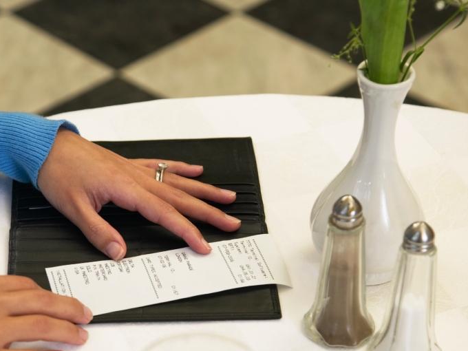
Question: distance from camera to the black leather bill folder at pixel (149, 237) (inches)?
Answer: 42.1 in, roughly.

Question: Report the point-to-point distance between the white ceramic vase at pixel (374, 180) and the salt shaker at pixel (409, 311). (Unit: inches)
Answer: Around 4.1 in, point to point.

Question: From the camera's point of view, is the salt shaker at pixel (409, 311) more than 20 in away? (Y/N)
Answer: Y.

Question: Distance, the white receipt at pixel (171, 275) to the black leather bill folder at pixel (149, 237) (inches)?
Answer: Around 2.1 in, point to point.

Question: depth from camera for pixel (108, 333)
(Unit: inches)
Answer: Its depth is about 38.9 in.

